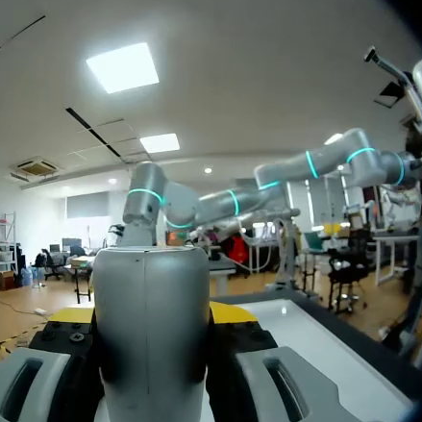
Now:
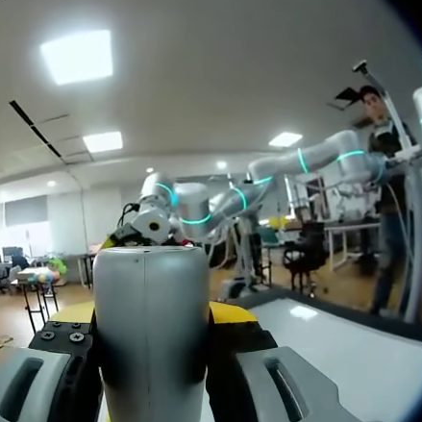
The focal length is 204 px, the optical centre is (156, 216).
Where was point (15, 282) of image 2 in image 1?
[69, 267]
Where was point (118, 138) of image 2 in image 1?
[175, 140]
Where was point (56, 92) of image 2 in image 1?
[107, 100]
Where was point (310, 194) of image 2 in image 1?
[366, 201]
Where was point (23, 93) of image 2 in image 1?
[76, 101]
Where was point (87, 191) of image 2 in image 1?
hidden
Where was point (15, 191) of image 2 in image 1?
[77, 187]
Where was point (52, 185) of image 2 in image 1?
[113, 182]
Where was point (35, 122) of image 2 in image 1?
[92, 125]
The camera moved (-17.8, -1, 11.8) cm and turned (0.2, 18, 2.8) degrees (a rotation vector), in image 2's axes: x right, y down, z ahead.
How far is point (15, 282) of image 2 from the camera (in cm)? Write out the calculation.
Match in image 1: (69, 267)
Lens distortion: too large to triangulate
Depth ≈ 163.0 cm
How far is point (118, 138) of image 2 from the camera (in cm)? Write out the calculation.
Match in image 1: (175, 140)
Lens distortion: too large to triangulate
Depth ≈ 308.1 cm
